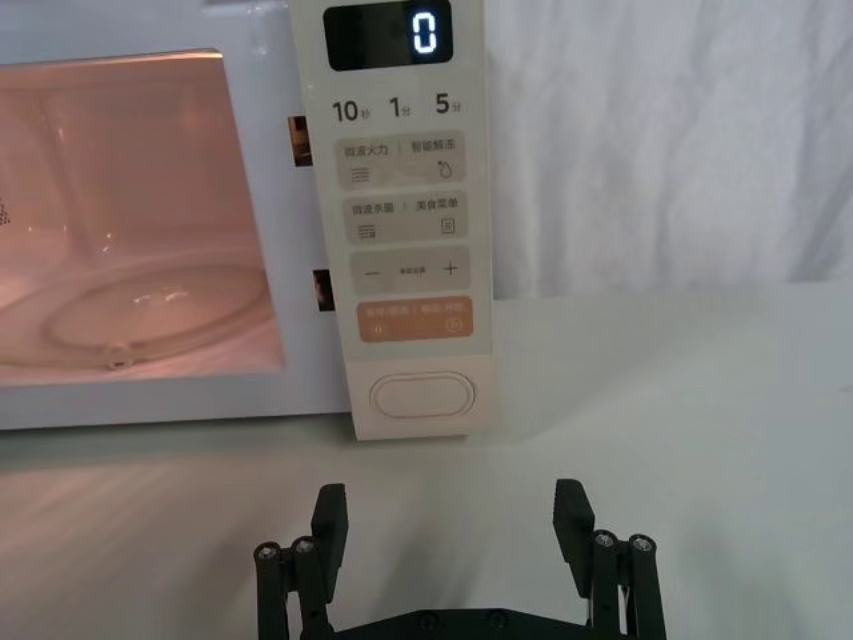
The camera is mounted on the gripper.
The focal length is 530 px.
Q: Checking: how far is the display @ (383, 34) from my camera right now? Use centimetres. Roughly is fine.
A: Approximately 22 centimetres.
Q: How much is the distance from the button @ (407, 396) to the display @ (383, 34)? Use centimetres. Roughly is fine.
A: Approximately 18 centimetres.
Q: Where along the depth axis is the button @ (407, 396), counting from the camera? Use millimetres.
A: Approximately 292 millimetres.
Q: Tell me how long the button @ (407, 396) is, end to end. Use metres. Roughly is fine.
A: Approximately 0.06 metres.
